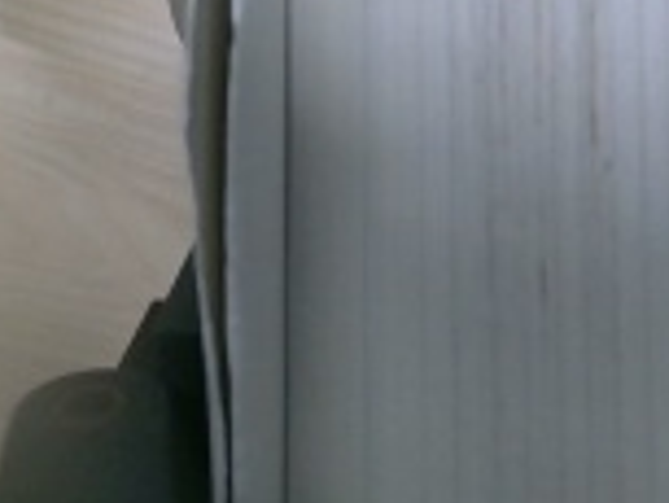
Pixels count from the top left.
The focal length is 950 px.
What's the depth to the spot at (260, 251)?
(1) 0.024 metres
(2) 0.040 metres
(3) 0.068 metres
3
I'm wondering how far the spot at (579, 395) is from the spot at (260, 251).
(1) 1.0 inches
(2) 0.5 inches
1
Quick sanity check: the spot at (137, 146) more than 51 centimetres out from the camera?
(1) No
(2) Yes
1
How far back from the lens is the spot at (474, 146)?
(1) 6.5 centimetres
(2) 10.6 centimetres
1
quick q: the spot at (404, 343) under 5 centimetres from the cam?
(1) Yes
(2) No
2
